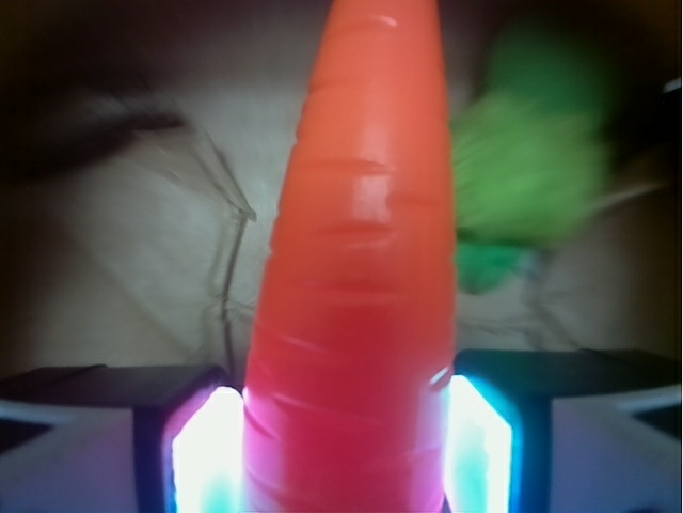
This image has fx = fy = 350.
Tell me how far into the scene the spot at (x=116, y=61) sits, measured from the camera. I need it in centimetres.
10
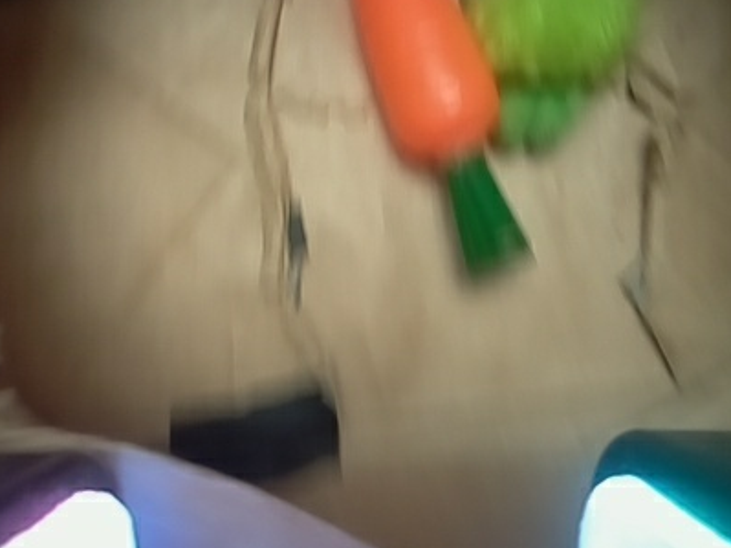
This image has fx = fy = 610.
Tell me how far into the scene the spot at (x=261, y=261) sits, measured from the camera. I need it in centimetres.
17
